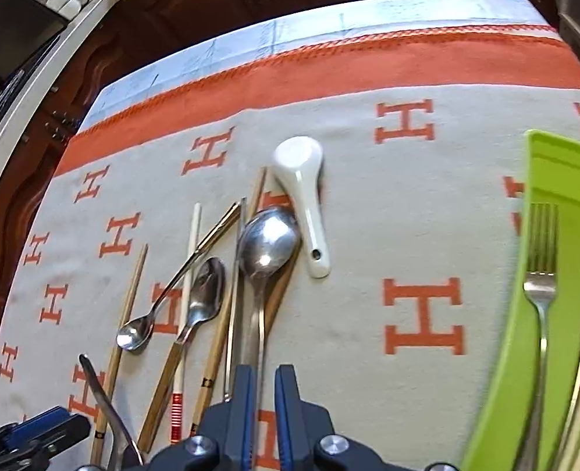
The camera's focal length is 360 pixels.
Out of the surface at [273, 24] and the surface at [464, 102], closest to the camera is the surface at [464, 102].
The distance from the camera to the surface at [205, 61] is 419 millimetres.
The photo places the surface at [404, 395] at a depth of 168 millimetres.
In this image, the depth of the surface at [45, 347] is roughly 285 millimetres.
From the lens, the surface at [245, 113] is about 319 millimetres away.
